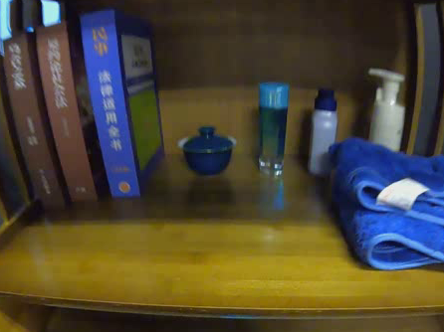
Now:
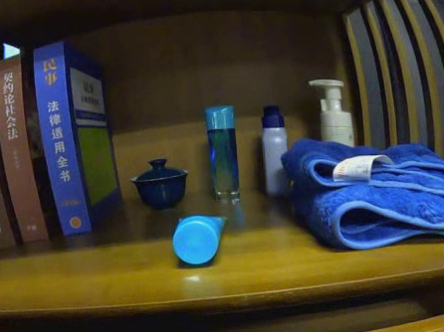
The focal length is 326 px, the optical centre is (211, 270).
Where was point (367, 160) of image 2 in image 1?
[412, 192]
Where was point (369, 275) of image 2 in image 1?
[385, 304]
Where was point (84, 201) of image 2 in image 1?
[133, 168]
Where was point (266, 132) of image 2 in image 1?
[317, 115]
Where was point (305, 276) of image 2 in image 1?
[333, 296]
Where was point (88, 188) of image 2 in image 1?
[137, 155]
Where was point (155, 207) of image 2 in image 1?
[200, 173]
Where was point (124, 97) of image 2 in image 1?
[173, 54]
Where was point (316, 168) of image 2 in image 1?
[363, 189]
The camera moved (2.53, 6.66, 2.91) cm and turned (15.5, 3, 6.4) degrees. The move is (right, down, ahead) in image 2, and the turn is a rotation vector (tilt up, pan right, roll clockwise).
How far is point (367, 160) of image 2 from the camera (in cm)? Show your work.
Match in image 1: (412, 192)
Lens distortion: too large to triangulate
Depth by eye ≈ 20.5 cm
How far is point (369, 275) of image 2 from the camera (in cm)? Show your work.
Match in image 1: (385, 304)
Lens distortion: too large to triangulate
Depth by eye ≈ 17.7 cm
